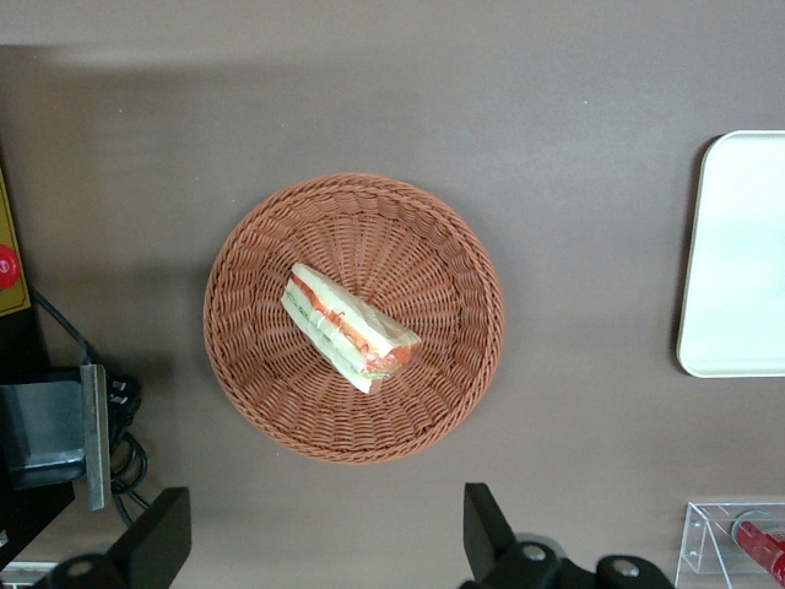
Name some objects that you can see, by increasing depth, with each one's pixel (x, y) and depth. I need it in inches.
- wrapped sandwich: [367, 346], 15.7 in
- red emergency stop button: [10, 266], 18.1 in
- brown wicker basket: [394, 244], 19.2 in
- white rectangular tray: [732, 324], 20.8 in
- clear plastic box: [709, 556], 23.4 in

